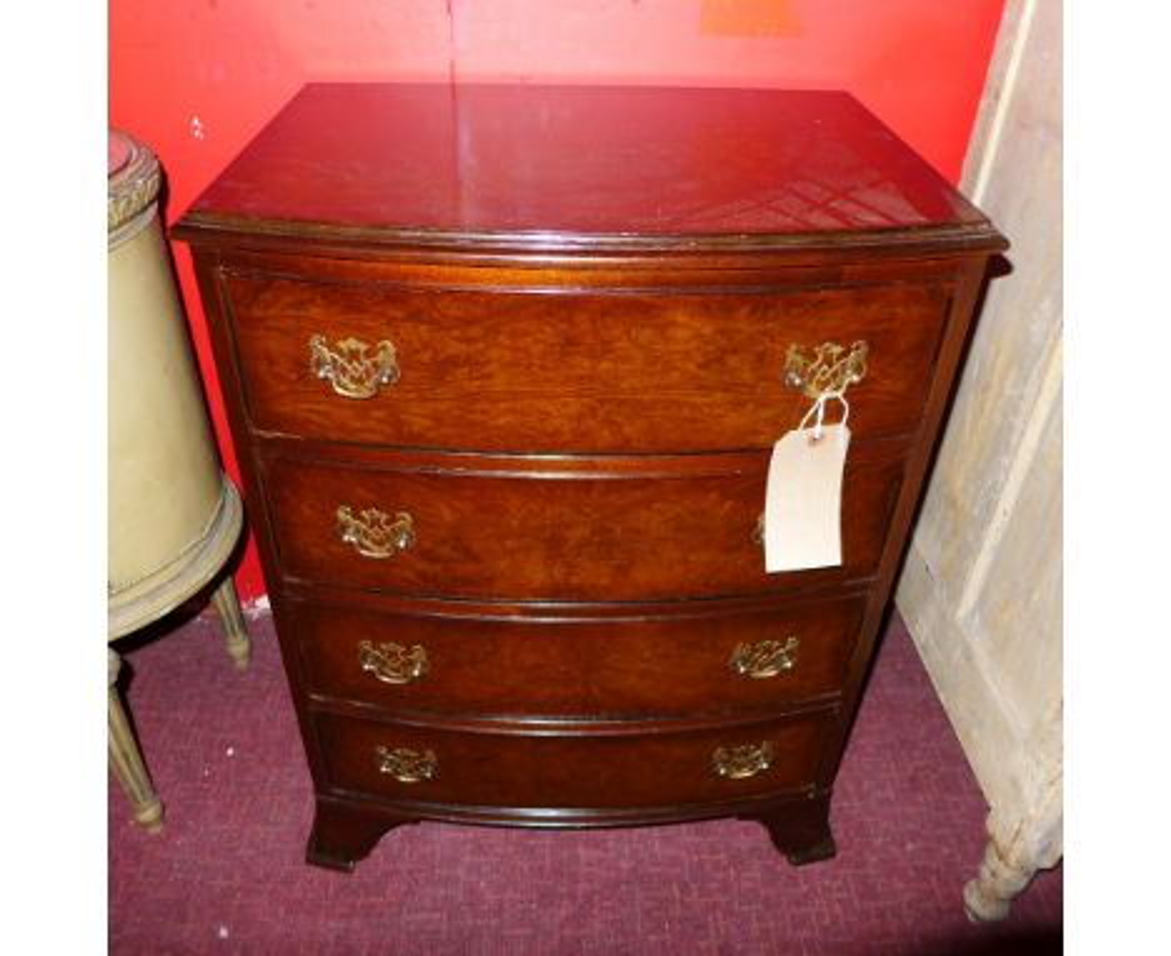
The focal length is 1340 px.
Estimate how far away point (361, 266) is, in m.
0.97
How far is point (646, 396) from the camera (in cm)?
103.1
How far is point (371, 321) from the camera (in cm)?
100.0
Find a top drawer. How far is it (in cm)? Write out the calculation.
Position in the image: (569, 364)
Opposite edges: (238, 359), (934, 359)
Size in the image = 934 - 238 = 696 px
Real size ≈ 53.0 cm
Depth = focal length * real size / size in the image = 1340 * 53.0 / 696 = 102.0 cm
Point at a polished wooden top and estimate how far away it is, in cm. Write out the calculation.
Position in the image: (584, 173)
Opposite edges: (231, 166), (989, 226)
Size in the image = sqrt((989 - 231)^2 + (226 - 166)^2) = 760 px
Real size ≈ 60.5 cm
Depth = focal length * real size / size in the image = 1340 * 60.5 / 760 = 106.7 cm
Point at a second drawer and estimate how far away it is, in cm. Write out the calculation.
Position in the image: (556, 526)
Opposite edges: (271, 521), (887, 526)
Size in the image = sqrt((887 - 271)^2 + (526 - 521)^2) = 616 px
Real size ≈ 51.3 cm
Depth = focal length * real size / size in the image = 1340 * 51.3 / 616 = 111.6 cm
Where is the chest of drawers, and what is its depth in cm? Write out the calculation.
Position in the image: (574, 439)
Opposite edges: (521, 822), (619, 93)
Size in the image = sqrt((619 - 521)^2 + (822 - 93)^2) = 736 px
Real size ≈ 59.8 cm
Depth = focal length * real size / size in the image = 1340 * 59.8 / 736 = 108.9 cm
